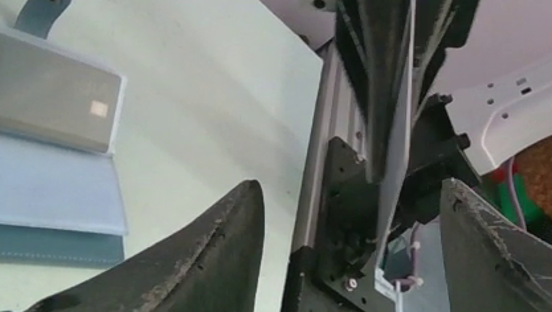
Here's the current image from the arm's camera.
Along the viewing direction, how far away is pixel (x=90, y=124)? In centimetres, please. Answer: 37.9 cm
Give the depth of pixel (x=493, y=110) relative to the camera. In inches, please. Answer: 17.6 in
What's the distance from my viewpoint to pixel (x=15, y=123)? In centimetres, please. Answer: 34.7 cm
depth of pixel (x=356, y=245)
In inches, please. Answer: 20.7 in
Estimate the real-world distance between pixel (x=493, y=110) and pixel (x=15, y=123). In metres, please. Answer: 0.341 m
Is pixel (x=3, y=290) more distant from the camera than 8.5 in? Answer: yes
